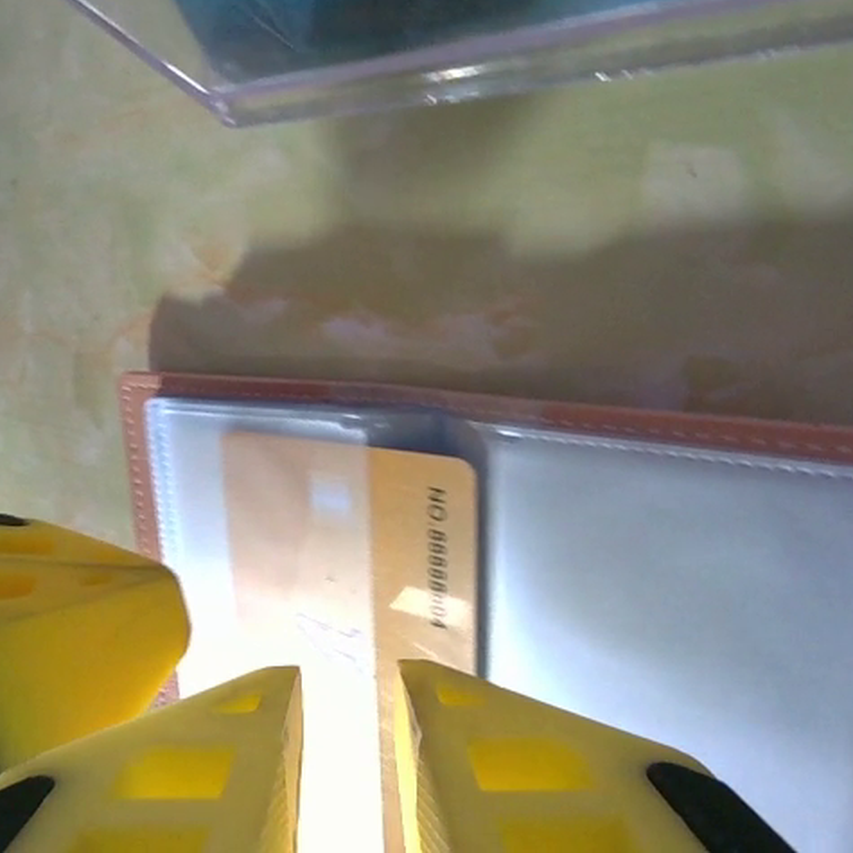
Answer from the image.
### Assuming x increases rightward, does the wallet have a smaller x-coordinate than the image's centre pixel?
no

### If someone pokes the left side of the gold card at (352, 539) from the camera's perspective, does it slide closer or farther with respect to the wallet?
closer

